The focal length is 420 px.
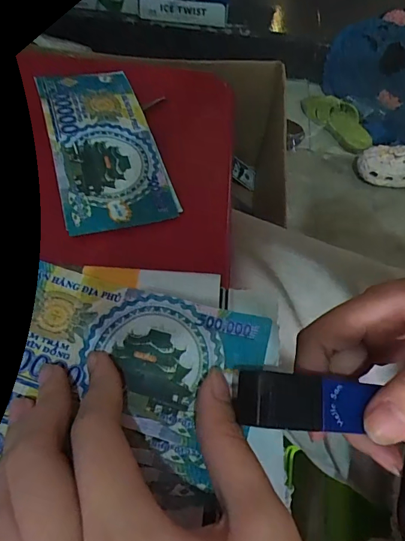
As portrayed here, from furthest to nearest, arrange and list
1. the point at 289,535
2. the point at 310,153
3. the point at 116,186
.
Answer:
the point at 310,153, the point at 116,186, the point at 289,535

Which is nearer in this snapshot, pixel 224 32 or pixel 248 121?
pixel 248 121

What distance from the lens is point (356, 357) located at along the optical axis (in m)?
0.206

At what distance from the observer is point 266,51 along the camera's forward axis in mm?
1147

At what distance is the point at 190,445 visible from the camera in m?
0.168

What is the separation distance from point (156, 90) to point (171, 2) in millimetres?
898

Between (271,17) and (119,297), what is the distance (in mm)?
1272

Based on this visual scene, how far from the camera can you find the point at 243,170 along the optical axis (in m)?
0.936

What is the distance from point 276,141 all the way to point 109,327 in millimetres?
789

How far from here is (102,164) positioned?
0.840 feet

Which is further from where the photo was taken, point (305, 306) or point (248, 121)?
point (248, 121)

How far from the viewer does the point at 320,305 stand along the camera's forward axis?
1.036 ft

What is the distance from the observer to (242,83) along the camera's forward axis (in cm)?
79.7

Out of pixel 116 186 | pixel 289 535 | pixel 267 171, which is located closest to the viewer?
pixel 289 535

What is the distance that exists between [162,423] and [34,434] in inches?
2.07

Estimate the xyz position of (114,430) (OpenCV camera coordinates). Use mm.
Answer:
(-30, 54, 140)

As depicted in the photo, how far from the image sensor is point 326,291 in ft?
1.042

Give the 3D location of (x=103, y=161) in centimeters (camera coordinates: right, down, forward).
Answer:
(-6.1, -6.7, 25.7)

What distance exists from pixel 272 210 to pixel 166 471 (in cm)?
82.2

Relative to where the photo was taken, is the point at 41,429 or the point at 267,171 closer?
the point at 41,429

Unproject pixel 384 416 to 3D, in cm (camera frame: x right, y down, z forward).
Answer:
(7.2, 5.8, 16.4)

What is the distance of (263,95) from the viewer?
32.11 inches

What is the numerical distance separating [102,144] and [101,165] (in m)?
0.016
